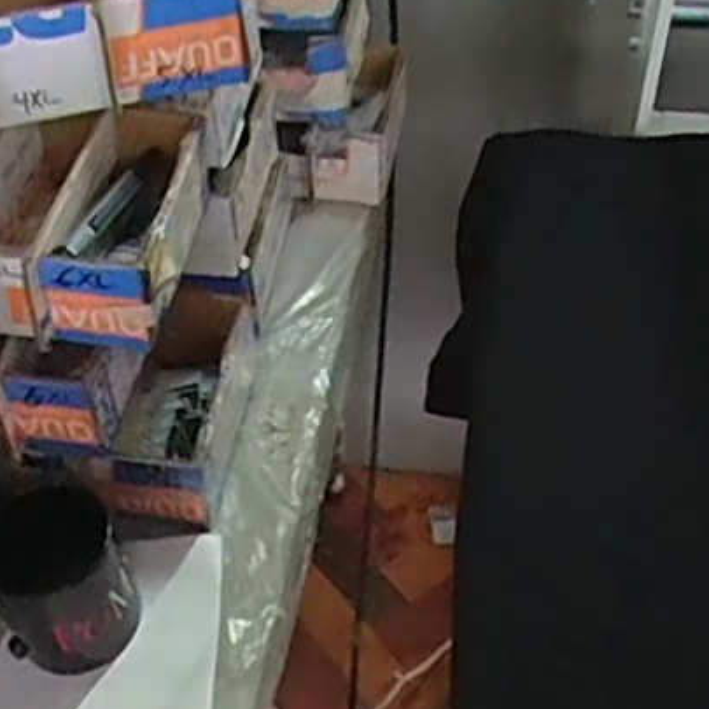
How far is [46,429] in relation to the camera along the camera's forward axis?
64.3 centimetres

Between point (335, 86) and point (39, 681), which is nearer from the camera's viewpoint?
point (39, 681)

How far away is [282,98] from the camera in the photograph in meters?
0.859

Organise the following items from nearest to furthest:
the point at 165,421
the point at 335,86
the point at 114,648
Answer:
1. the point at 114,648
2. the point at 165,421
3. the point at 335,86

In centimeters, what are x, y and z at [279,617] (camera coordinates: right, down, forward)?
(-4.9, 17.1, 66.9)

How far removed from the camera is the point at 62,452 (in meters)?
0.672

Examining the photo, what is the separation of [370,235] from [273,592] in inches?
15.55

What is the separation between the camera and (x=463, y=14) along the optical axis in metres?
1.036

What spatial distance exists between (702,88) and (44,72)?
59.8 centimetres

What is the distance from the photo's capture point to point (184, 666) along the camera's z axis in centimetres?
64.7

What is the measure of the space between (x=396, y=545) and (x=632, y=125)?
0.772 meters

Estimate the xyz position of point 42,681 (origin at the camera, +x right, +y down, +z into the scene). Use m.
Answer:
(-0.196, 0.206, 0.643)

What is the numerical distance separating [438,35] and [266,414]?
51.6 cm

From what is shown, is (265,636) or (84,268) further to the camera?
(265,636)

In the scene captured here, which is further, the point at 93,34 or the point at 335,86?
the point at 335,86

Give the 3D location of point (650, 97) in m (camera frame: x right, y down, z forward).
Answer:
(0.265, -0.230, 0.904)

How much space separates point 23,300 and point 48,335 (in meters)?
0.031

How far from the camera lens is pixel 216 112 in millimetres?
733

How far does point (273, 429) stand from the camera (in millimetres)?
770

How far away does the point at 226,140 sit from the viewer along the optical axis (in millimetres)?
740

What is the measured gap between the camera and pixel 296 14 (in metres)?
0.831

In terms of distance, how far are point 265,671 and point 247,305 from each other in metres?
0.267

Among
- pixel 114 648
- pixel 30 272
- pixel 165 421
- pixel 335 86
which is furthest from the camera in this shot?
pixel 335 86
